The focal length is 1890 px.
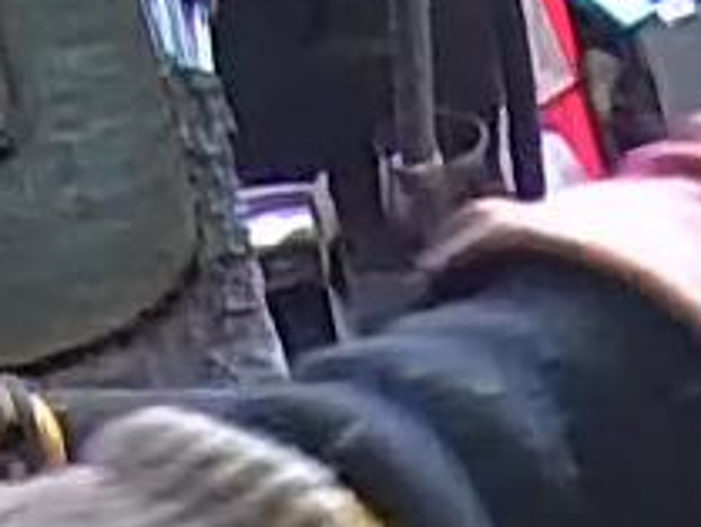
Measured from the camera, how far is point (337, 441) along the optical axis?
236 millimetres

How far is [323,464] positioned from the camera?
0.232 meters

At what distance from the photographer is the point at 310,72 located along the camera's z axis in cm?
154.6

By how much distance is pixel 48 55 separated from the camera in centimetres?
54.9

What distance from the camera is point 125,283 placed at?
533mm

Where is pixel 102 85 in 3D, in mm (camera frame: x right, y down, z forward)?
(-73, -52, 551)

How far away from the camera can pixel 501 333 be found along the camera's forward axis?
0.257 metres

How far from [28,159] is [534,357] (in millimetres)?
310

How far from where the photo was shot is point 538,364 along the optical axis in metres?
0.251

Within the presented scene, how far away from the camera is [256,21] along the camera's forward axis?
1503 mm

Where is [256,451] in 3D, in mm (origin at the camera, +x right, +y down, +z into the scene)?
(-12, 23, 234)

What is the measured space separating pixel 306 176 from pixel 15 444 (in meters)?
1.185

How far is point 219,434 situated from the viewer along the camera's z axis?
0.780ft

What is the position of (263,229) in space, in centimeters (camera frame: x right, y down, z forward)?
(-8.4, -3.2, 181.4)

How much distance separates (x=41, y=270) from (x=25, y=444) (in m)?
0.087

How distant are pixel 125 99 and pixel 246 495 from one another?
0.338 metres
